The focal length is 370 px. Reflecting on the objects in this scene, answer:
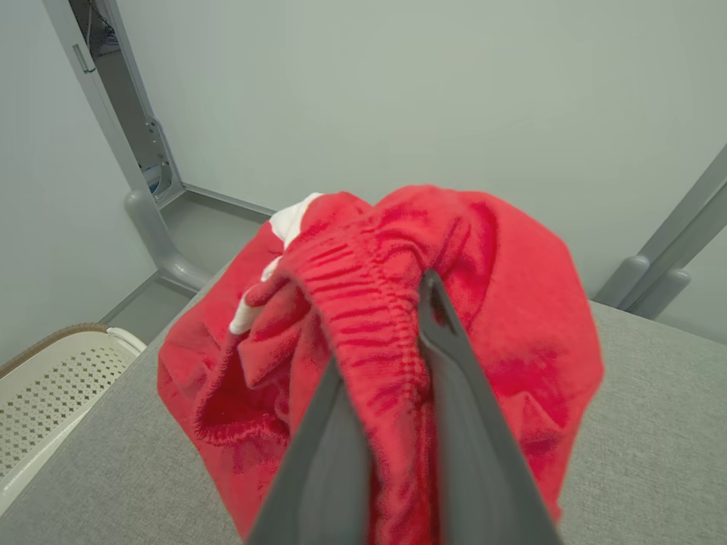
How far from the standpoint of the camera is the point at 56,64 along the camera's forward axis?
45.2 cm

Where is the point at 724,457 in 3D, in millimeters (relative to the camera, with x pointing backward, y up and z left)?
(-249, -140, -270)

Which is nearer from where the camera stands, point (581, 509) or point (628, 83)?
point (581, 509)

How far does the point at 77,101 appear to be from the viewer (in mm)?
492

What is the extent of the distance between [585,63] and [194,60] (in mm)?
655

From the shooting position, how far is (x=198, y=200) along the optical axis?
3.045ft

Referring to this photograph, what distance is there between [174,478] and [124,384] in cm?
9.2

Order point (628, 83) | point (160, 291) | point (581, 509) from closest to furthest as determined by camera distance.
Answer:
point (581, 509) < point (628, 83) < point (160, 291)

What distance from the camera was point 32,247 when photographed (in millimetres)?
511

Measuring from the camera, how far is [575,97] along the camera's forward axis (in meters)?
0.466

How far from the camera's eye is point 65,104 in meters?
0.481

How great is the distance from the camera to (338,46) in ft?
1.814

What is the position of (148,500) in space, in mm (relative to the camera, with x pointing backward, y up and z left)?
(-238, -143, 135)

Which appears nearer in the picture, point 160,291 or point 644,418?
point 644,418

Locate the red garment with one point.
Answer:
(510, 318)

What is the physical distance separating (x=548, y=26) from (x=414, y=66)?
0.185 m

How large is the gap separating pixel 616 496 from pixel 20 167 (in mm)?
693

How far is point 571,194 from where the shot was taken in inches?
22.05

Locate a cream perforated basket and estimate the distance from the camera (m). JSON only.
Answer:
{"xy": [4, 424], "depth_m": 0.510}
